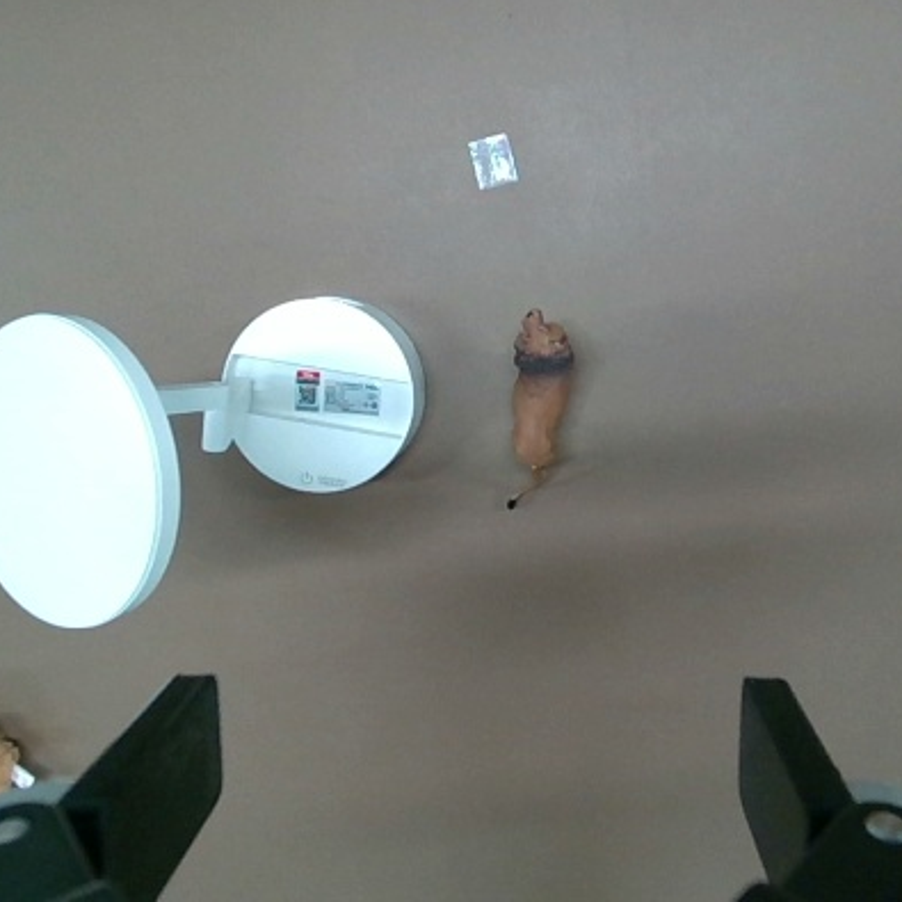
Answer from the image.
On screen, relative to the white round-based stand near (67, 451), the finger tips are lower.
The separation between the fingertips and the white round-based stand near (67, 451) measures 9.1 in.
